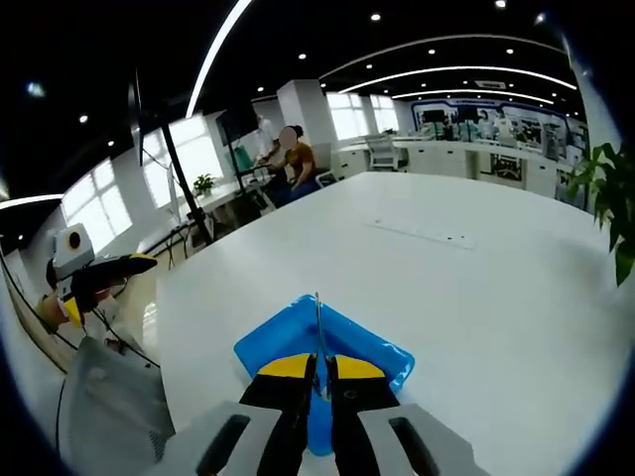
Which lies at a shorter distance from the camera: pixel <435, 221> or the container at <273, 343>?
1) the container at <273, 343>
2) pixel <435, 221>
1
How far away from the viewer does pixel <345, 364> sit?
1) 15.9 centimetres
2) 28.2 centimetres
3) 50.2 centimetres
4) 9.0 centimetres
4
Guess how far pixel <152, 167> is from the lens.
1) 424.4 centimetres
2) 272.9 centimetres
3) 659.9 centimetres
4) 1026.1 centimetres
2
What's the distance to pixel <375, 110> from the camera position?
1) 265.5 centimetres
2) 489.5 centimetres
2
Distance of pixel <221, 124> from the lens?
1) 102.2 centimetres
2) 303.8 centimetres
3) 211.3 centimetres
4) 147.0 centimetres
4
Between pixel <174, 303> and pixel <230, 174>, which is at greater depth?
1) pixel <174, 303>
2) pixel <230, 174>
2
